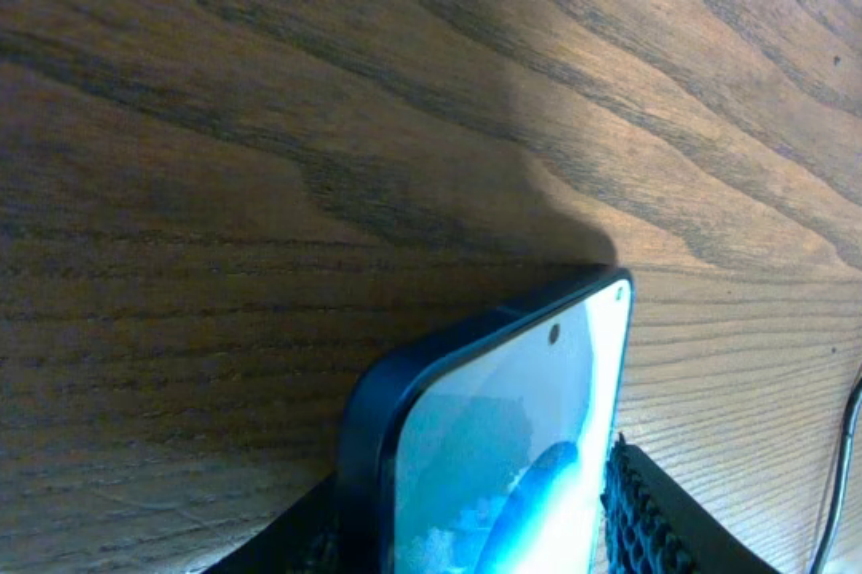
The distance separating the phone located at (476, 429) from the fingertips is 0.02 m.
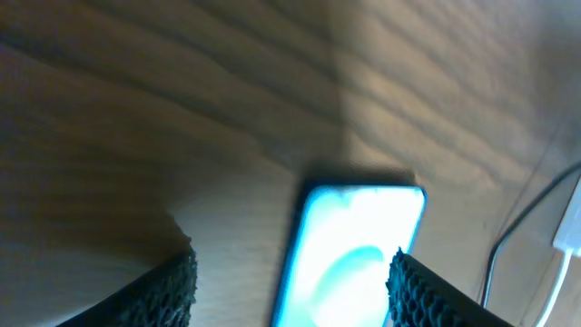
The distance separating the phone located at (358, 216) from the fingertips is 0.04 m.
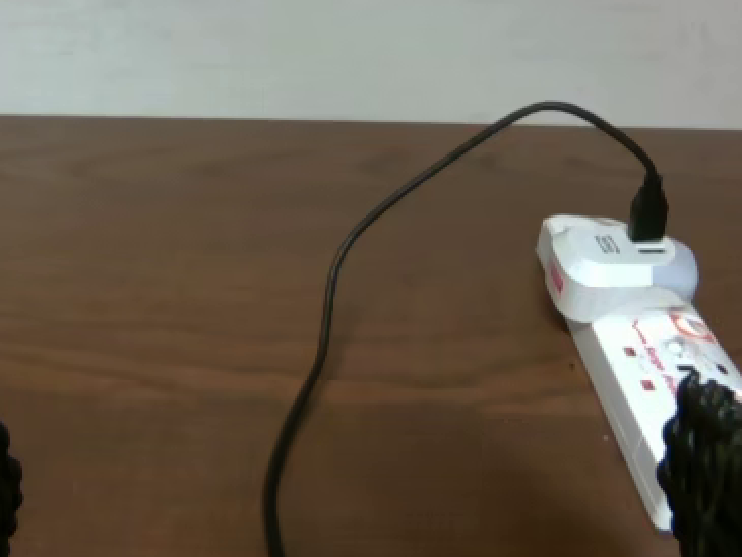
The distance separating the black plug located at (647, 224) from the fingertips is 0.29 m.
